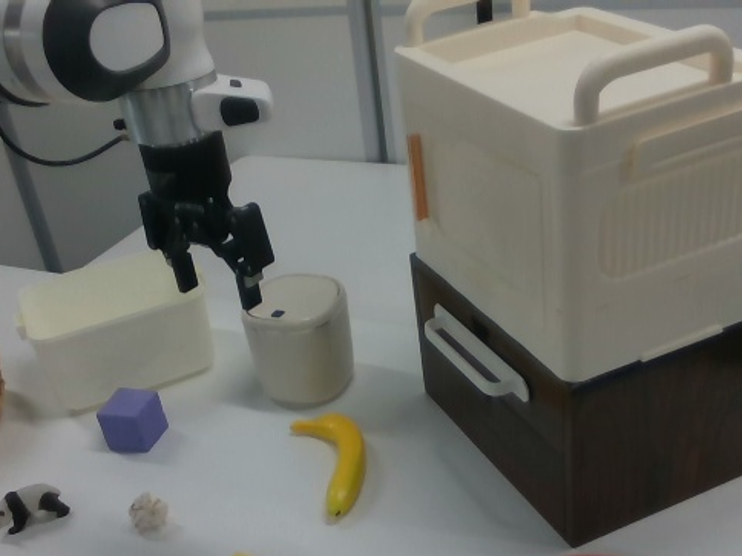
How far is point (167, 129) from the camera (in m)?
0.79
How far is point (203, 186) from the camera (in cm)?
82.6
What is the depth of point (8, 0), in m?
0.69
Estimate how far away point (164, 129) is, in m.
0.79
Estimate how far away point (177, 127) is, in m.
0.79
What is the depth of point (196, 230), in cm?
85.6
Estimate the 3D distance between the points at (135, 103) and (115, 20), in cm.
9.9
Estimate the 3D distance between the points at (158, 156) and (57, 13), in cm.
16.4
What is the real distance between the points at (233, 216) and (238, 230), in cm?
1.3
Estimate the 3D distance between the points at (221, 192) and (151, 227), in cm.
11.1
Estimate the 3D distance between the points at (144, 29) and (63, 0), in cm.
6.5
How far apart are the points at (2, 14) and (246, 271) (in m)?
0.29
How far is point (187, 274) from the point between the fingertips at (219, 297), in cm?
4.6
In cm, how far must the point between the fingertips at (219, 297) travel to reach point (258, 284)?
6.2
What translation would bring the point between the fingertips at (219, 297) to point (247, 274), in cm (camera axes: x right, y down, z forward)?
3.4, -1.7, -5.7
